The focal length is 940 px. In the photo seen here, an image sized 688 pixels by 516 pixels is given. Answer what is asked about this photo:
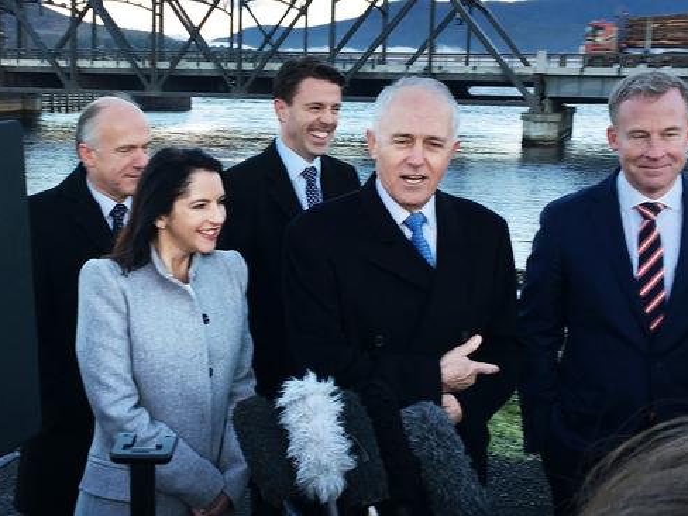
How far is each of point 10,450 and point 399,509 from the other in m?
0.73

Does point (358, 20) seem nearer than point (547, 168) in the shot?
No

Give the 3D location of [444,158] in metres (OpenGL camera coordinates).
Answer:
(0.29, 0.29, -2.74)

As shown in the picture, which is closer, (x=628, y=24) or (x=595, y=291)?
(x=595, y=291)

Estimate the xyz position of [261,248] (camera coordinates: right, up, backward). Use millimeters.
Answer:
(-319, 36, -3654)

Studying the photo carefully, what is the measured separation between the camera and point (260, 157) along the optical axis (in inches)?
155

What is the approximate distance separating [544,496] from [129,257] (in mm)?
2505

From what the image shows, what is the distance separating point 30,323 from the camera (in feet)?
5.69

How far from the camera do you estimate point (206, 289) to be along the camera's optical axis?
2.78m

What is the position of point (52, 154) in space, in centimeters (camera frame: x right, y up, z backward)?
(-1187, 422, -3845)

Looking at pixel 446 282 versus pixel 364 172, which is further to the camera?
pixel 364 172

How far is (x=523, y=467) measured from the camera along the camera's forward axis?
4.63 meters

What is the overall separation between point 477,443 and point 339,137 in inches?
1880

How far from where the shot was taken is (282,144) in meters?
3.99

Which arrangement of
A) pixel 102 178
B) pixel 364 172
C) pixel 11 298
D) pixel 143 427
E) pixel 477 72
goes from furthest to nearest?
pixel 477 72
pixel 364 172
pixel 102 178
pixel 143 427
pixel 11 298

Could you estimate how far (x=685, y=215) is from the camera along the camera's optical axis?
112 inches

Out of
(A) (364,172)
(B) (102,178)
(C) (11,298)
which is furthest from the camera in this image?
(A) (364,172)

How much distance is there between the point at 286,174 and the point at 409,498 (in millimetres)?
2231

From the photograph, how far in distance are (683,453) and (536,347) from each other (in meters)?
2.25

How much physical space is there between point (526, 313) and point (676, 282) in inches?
18.5

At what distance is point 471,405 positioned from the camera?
269cm

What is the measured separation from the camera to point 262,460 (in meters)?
1.71

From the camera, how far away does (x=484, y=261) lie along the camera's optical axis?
2.76 m
